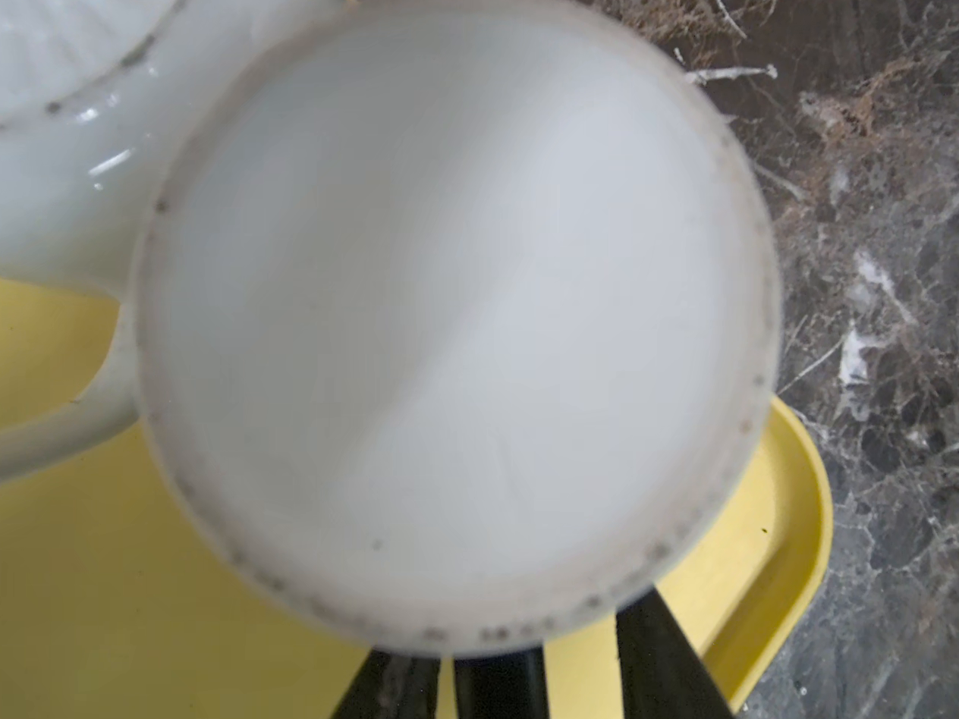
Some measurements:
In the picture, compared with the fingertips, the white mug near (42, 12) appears higher.
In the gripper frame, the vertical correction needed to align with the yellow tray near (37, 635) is 41 mm down.
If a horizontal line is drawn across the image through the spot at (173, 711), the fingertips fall above it.
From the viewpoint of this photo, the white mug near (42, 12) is 73 mm away.
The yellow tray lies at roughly 134 mm from the camera.
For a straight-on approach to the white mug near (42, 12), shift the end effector 69 mm to the left and 93 mm up.
